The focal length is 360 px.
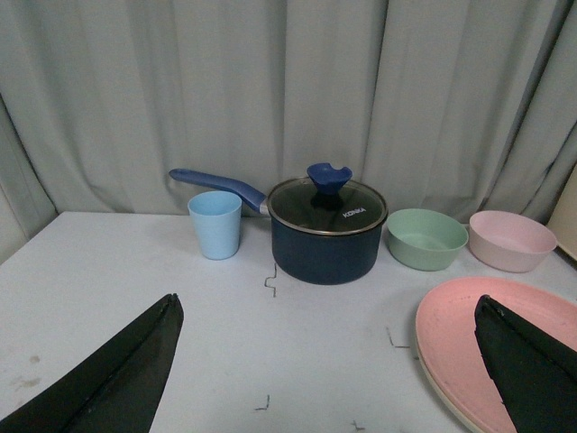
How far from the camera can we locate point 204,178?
0.559 metres

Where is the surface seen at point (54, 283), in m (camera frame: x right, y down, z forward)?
(-0.326, 0.086, 0.498)

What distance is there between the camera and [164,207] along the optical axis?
0.630 metres

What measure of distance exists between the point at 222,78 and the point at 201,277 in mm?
279

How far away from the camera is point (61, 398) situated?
2.52 inches

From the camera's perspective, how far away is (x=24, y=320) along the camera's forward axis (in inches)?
17.33

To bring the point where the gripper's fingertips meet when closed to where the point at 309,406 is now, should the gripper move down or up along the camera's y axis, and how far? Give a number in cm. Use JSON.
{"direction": "down", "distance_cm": 15.7}

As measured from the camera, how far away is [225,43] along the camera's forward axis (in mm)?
470

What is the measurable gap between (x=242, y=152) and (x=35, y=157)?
1.104ft

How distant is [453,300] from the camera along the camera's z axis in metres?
0.446

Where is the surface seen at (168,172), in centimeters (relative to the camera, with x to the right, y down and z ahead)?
(-19.6, -8.0, 58.8)

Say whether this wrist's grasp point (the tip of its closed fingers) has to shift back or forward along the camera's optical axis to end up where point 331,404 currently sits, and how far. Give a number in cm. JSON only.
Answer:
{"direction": "forward", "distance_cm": 24.7}

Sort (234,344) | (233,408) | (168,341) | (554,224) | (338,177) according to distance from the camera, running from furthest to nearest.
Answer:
1. (554,224)
2. (338,177)
3. (234,344)
4. (233,408)
5. (168,341)

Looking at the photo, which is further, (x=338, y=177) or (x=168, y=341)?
(x=338, y=177)

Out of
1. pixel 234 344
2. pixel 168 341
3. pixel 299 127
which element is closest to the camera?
pixel 168 341

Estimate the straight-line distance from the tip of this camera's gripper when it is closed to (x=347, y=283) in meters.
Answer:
0.416

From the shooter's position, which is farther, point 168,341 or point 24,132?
point 24,132

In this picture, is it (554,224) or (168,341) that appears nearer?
(168,341)

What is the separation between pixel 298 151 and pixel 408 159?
0.172 metres

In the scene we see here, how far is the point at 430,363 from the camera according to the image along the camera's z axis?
0.358 meters

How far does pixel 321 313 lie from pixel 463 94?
0.369m

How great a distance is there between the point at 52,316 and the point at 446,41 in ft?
2.007

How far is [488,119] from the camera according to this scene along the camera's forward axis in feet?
1.748

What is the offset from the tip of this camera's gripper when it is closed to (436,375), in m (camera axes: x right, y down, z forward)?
(0.133, 0.125, 0.239)

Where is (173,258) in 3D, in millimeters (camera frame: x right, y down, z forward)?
(-174, 56, 547)

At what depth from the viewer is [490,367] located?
0.092m

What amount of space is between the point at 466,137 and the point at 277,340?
415 mm
